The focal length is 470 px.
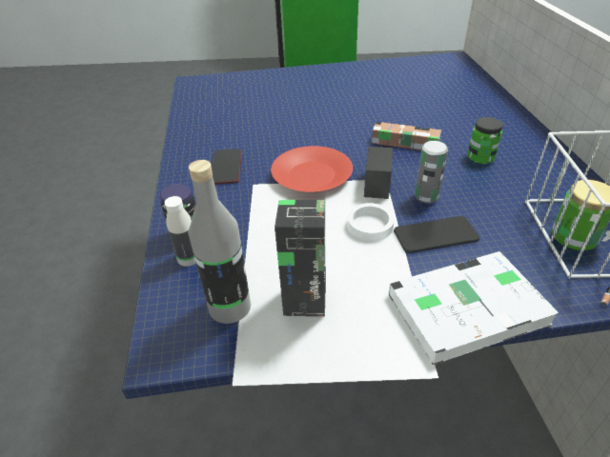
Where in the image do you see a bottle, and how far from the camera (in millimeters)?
(217,250), 703 millimeters

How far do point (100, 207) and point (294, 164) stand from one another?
5.168 feet

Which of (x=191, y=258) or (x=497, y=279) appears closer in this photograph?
(x=497, y=279)

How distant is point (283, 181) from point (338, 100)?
18.52 inches

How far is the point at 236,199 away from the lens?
42.72 inches

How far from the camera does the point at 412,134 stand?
1.198m

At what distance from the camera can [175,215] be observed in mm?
852

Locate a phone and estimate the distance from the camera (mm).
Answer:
(227,166), 1177 mm

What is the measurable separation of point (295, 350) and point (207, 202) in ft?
0.940

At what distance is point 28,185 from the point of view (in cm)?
255.3

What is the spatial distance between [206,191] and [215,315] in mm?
252

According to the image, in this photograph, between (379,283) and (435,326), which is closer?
(435,326)

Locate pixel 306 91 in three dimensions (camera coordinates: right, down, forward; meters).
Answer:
(0.005, -0.437, 1.502)

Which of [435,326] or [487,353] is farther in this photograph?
[487,353]

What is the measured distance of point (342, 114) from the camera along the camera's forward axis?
4.520 ft

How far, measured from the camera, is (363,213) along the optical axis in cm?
102.2

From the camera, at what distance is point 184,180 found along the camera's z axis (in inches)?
45.29

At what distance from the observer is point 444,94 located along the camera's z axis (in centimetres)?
145.3

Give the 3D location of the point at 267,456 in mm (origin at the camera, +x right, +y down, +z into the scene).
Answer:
(-114, 689, 1418)
